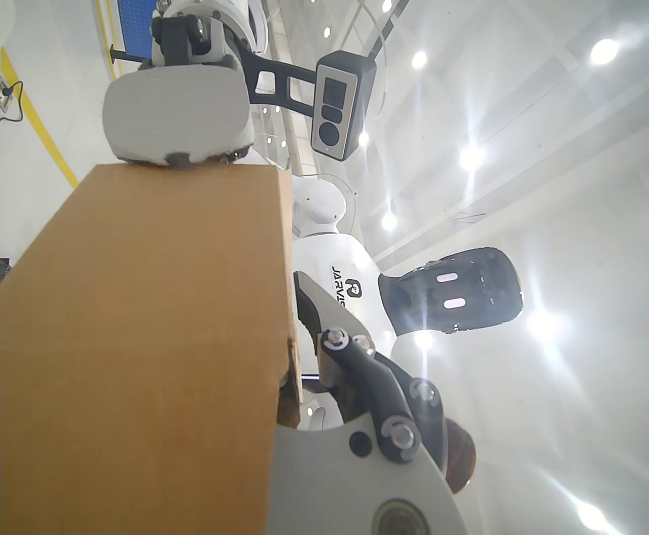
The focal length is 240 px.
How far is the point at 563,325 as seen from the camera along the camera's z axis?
129.59 inches

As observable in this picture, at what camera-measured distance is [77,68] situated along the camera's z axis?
61.66 inches

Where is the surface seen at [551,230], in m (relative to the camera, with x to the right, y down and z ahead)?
(3.498, -0.601, 3.303)

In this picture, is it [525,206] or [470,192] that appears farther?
[470,192]

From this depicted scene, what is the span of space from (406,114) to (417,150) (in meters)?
0.715

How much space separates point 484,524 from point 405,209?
19.857ft

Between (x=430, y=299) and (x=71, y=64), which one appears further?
(x=71, y=64)

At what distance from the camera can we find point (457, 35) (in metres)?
3.463

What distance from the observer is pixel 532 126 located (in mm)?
3237

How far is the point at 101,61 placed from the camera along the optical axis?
1981 mm

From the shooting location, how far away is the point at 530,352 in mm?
3555

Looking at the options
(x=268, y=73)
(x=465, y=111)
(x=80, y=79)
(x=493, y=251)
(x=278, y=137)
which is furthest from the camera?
(x=278, y=137)

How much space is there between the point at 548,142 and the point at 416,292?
4.514 metres

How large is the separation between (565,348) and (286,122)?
7.294m

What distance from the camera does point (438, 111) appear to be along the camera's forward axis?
157.87 inches

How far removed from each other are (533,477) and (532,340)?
228.9cm

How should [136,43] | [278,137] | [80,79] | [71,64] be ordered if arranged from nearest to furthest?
[71,64] < [80,79] < [136,43] < [278,137]

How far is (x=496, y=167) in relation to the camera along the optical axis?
367.9 centimetres

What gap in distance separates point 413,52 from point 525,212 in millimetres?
3290

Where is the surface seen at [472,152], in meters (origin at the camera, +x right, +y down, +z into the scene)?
(2.645, -1.958, 3.823)

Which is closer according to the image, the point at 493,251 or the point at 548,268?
the point at 493,251

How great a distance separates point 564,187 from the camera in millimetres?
3125

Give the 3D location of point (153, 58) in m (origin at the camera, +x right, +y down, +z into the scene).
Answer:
(-0.080, -0.110, 0.115)
